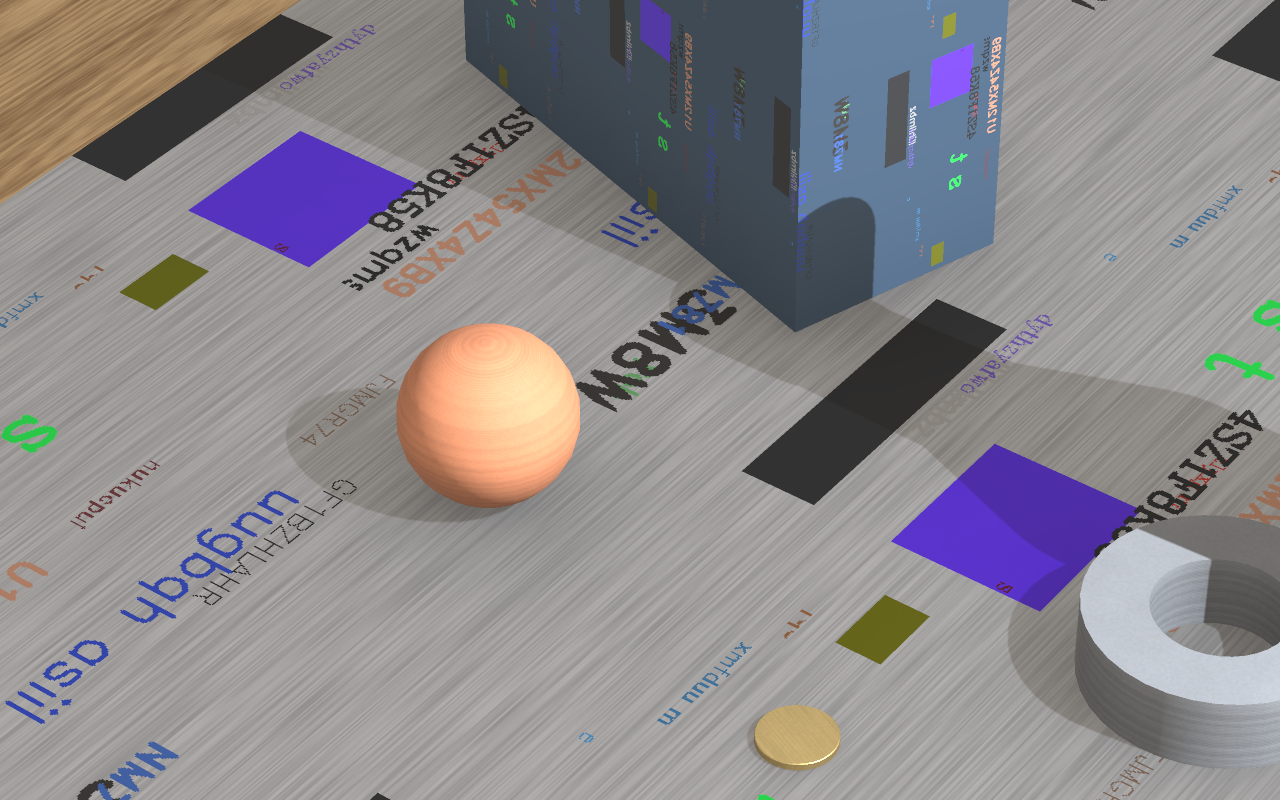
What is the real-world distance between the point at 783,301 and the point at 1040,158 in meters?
0.099

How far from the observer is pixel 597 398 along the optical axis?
968mm

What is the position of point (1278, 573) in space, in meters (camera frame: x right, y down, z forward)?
(0.142, 0.038, 0.888)

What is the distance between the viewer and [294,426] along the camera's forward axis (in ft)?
3.150

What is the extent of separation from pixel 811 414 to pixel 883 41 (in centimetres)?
9.1

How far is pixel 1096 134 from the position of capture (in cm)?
105.3

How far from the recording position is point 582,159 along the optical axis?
104.5cm

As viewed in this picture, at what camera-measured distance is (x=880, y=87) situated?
0.957 metres

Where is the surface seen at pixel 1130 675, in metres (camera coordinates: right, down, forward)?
(0.106, 0.059, 0.863)

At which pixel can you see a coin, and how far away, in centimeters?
(797, 737), 87.3 centimeters

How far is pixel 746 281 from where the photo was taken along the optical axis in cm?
99.7

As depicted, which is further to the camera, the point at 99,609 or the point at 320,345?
the point at 320,345

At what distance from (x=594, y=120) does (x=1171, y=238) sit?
5.93 inches

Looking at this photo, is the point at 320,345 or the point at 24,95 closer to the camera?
the point at 320,345

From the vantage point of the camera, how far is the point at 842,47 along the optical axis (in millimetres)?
942

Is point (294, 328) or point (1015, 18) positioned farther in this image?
point (1015, 18)

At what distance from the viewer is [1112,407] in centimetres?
96.4
